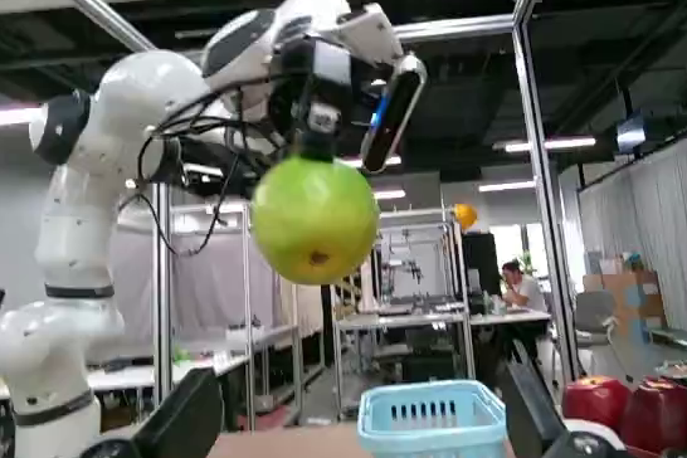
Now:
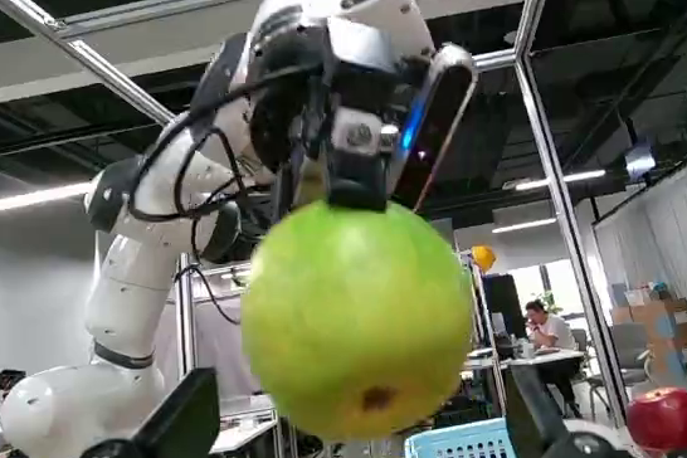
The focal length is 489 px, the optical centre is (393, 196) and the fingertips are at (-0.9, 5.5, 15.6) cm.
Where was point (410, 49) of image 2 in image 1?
[383, 54]
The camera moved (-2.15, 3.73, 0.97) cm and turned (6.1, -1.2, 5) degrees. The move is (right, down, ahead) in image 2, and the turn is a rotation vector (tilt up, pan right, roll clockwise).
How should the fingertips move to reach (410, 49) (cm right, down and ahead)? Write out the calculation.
In image 1: (383, 54)
Lens distortion: small
Without the rotation = (383, 54) rotated by (-6.1, 1.2, -5) degrees = (384, 110)
Parallax in y = 110 - 49 = 61 px
Pixels from centre = 110 - 196 = -86 px
Depth = (focal length * move down - pixels from centre * move ahead) / parallax = (489 * 3.73 - (-86) * 0.97) / 61 = (1823.97 - (-83.42)) / 61 = 1907.39 / 61 = 31.3 cm
Right of the camera = (x - centre x) * depth / focal length = (410 - 393) * 31.3 / 489 = 1.1 cm
Down from the camera = (y - centre y) * depth / focal length = (49 - 196) * 31.3 / 489 = -9.4 cm
From the fingertips = (right, down, depth) - fingertips = (1.1, -9.4, 31.3) - (-0.9, 5.5, 15.6) = (2.0, -14.9, 15.7) cm
Between the fingers? no
